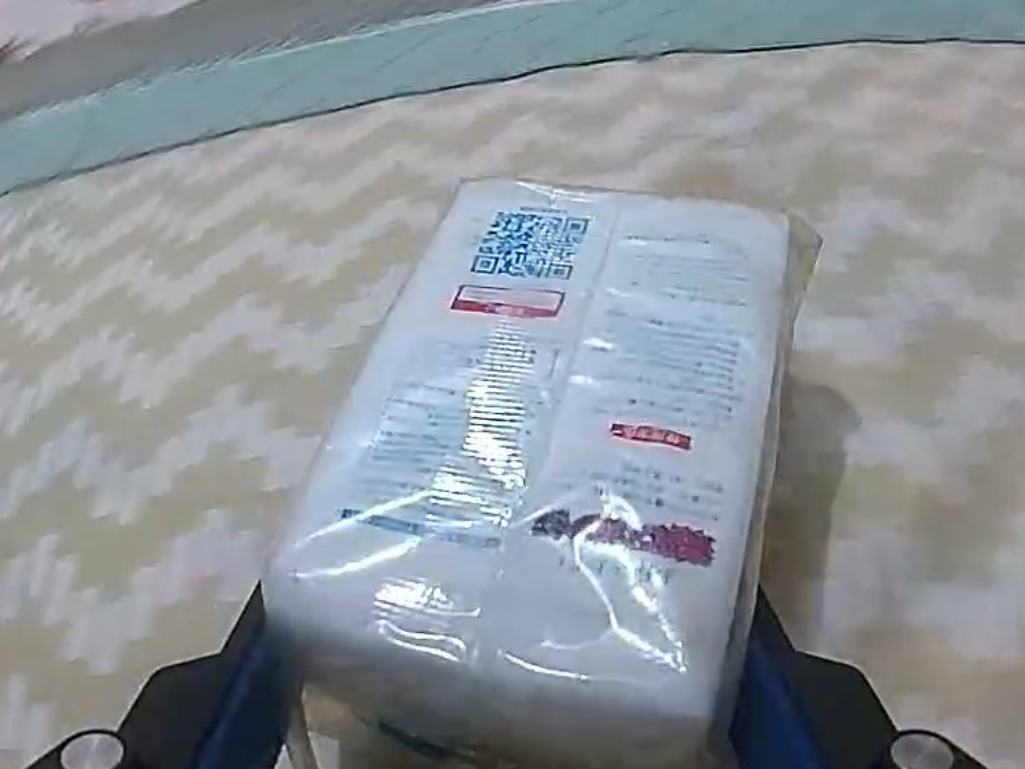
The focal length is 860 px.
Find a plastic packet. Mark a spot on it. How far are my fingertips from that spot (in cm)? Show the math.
Where the fingertips would meet: at (511, 625), depth ≈ 12.9 cm
Plastic packet: at (515, 564), depth ≈ 9.9 cm
Ahead = object depth − fingertip depth = 9.9 − 12.9 = -3.0 cm
Right of the fingertips ≈ 0.0 cm
Down from the fingertips ≈ -1.6 cm
Straight-line distance = √(ahead² + right² + down²) = √((-3.0)² + 0.0² + (-1.6)²) = 3.4 cm
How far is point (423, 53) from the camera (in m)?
0.322
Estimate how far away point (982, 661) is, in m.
0.123
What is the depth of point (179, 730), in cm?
7.8
